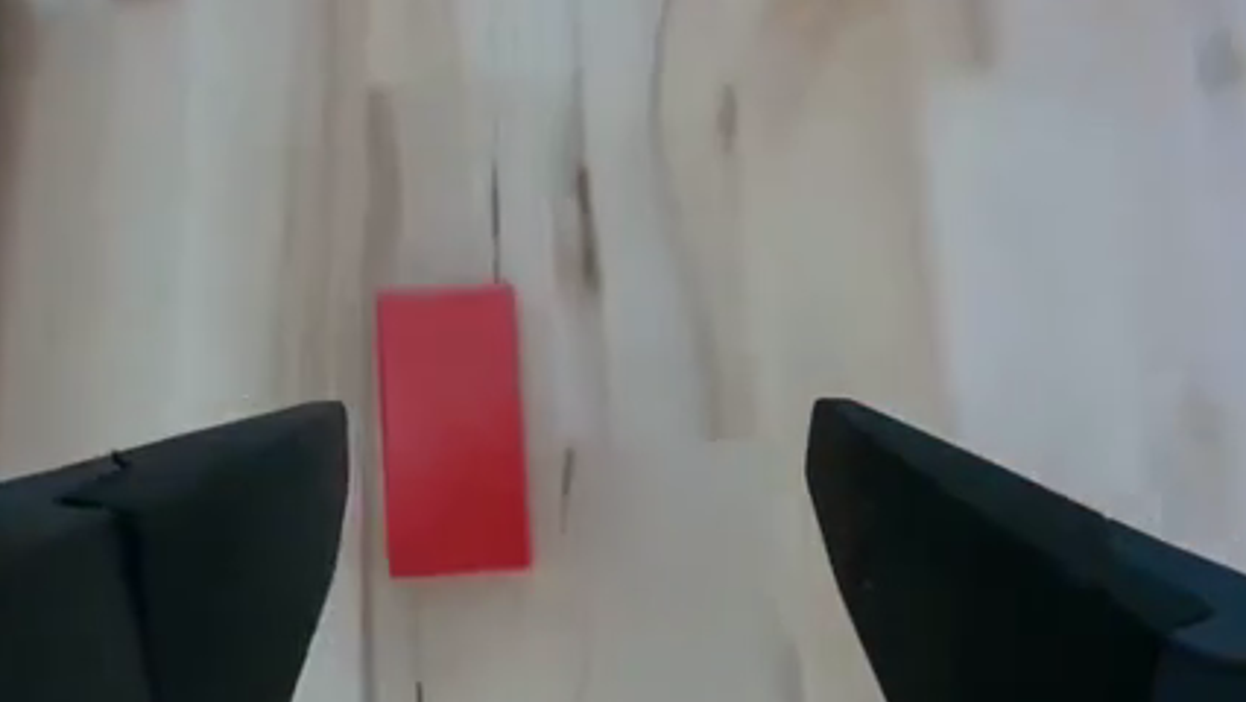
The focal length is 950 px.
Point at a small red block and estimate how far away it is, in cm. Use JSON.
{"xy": [448, 425], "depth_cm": 19.7}
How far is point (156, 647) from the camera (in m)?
0.062
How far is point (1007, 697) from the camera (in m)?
0.072
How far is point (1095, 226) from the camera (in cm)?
21.3
